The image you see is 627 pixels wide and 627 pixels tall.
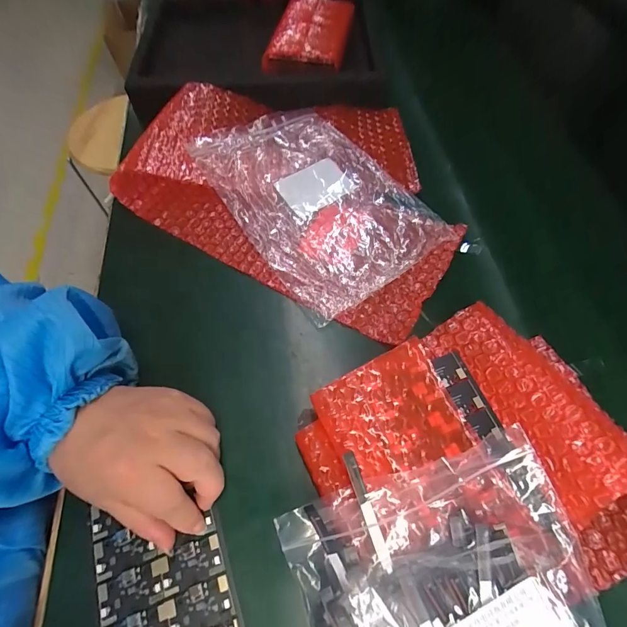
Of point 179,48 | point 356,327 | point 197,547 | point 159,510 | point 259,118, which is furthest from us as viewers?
point 179,48

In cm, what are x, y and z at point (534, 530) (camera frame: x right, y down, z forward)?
(13.2, 13.0, 21.4)

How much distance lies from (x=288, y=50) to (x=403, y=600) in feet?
1.68

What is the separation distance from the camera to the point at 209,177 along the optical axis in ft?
1.15

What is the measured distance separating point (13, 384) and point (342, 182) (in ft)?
1.01

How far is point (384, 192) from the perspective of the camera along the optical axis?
1.132ft

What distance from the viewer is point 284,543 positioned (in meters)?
0.21

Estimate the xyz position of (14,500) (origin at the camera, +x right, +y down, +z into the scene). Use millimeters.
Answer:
(-173, 108, 206)

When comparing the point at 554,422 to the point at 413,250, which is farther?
the point at 413,250

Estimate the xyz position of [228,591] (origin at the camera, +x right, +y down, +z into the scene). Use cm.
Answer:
(-5.0, 16.5, 21.3)

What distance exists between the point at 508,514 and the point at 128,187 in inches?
16.35

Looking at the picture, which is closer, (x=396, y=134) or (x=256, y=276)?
(x=256, y=276)

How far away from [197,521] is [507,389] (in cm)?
22.1

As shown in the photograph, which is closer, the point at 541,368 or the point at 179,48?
the point at 541,368

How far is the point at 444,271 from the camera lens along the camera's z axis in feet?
1.01

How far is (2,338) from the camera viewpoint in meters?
0.20

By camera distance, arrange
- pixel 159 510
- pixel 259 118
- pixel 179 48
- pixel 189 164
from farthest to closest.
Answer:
pixel 179 48 > pixel 259 118 > pixel 189 164 > pixel 159 510

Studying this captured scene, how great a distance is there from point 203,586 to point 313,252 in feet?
0.84

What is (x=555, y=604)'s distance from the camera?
19.3 cm

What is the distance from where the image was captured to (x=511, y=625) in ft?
0.62

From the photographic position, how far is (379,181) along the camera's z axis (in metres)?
0.36

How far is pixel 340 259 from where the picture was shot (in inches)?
12.62

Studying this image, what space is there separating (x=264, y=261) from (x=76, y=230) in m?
1.65
